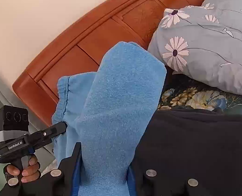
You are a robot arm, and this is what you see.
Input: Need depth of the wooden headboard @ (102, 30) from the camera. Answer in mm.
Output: It's about 706 mm away.
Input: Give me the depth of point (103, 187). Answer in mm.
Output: Looks like 91 mm.
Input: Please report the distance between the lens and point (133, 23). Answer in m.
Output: About 0.744 m.
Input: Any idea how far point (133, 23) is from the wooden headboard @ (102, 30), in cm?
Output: roughly 18.7 cm
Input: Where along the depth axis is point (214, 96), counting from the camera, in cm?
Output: That's 50.1 cm.
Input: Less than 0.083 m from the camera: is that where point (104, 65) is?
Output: nope
